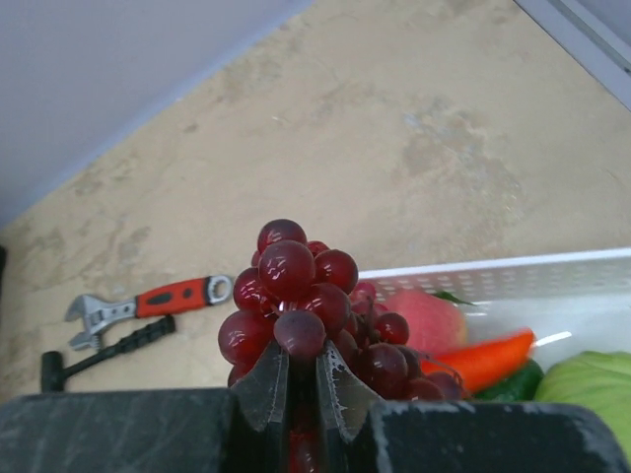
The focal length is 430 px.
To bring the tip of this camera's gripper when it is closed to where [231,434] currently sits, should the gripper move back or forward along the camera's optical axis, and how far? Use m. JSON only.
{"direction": "back", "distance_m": 0.107}

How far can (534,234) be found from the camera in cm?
36.4

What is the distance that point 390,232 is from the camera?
1.376ft

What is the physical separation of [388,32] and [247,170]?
234 millimetres

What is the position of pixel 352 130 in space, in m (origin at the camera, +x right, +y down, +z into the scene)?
(0.041, -0.118, 0.479)

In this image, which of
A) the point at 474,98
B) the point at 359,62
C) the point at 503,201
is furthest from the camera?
the point at 359,62

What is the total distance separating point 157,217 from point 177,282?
11.7 centimetres

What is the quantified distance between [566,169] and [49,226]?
2.271 feet

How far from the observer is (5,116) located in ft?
1.89

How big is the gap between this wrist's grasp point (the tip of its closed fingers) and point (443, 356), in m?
0.19

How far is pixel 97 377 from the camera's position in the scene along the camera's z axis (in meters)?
0.51

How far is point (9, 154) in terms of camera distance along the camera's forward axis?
0.62 metres

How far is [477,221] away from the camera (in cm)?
38.8

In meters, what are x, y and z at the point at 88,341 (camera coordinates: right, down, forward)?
(-0.281, 0.130, 0.521)

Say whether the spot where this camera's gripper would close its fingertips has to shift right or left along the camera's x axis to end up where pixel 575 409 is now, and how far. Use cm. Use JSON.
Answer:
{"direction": "right", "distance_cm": 2.5}

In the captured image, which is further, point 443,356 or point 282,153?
point 282,153

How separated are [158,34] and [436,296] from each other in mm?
485

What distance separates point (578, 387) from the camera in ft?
0.84

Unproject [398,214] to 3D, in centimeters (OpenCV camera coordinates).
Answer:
(8.2, -2.2, 42.1)

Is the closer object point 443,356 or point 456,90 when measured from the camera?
point 443,356

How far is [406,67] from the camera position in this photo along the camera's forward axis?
0.48 m

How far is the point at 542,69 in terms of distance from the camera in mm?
411

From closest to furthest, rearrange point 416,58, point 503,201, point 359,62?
1. point 503,201
2. point 416,58
3. point 359,62

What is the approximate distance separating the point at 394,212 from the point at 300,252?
28.8 cm

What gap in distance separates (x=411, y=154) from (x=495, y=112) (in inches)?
3.44

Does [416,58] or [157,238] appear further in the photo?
[157,238]

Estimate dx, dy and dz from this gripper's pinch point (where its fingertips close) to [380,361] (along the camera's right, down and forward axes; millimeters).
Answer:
(26, 5, 2)
